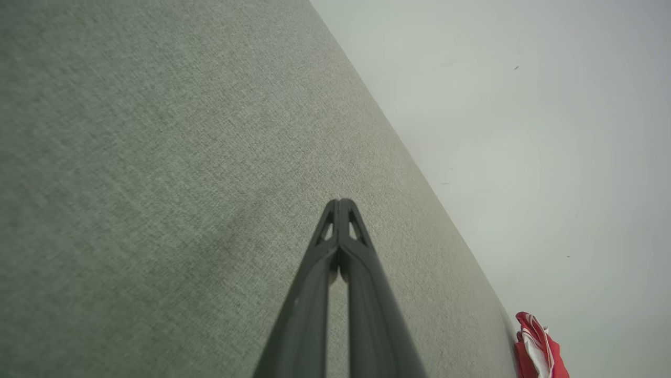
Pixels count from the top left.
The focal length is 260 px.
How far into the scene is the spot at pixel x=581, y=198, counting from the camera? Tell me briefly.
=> About 22.4 inches from the camera.
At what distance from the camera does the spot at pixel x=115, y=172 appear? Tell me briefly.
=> I'd say 4.1 inches.
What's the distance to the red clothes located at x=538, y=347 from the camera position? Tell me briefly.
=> 15.9 inches or so.
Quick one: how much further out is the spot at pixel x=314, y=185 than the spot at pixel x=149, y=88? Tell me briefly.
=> Roughly 2.3 inches farther from the camera.
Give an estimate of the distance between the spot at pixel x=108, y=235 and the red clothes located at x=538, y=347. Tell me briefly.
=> Straight line: 23.0 inches.
